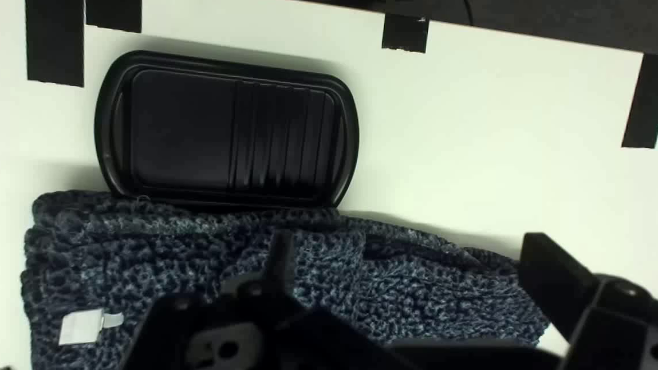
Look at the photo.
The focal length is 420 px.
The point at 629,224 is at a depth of 58 centimetres.
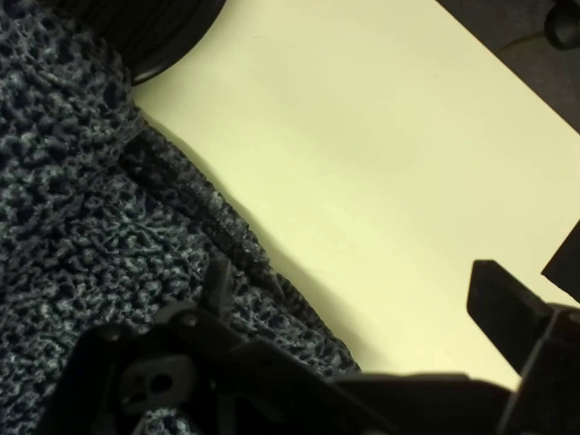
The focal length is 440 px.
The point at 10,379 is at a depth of 31 centimetres.
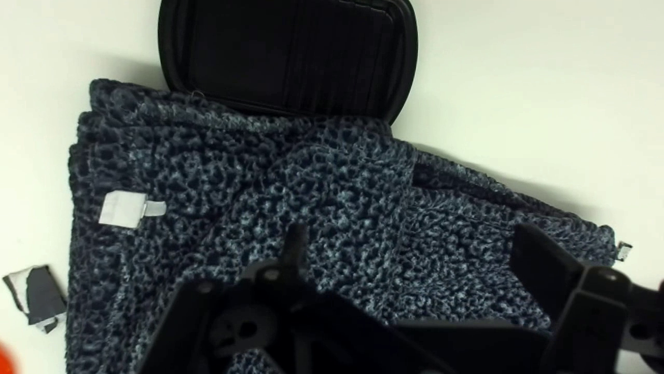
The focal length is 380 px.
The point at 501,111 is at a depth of 45 centimetres.
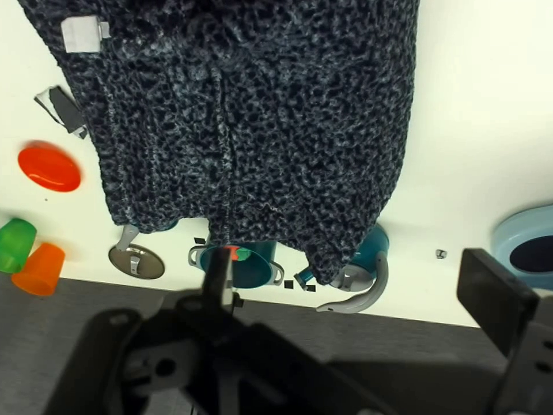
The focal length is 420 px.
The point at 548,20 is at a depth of 40 centimetres.
